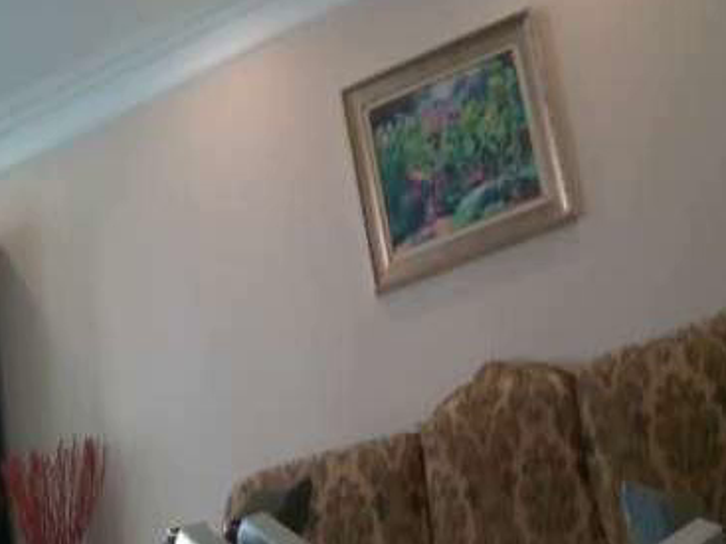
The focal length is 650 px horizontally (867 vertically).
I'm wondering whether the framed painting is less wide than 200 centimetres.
yes
